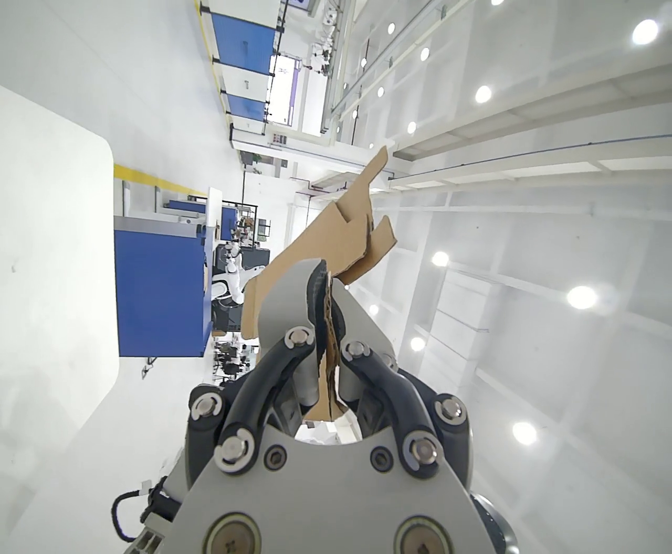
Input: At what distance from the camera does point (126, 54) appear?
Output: The depth is 1600 mm.
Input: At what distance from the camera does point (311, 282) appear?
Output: The depth is 113 mm.
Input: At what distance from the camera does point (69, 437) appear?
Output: The depth is 443 mm.
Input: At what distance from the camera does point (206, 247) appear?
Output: The depth is 1236 mm.
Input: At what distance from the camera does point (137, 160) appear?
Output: The depth is 2027 mm.
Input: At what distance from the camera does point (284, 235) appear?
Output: The depth is 7308 mm.
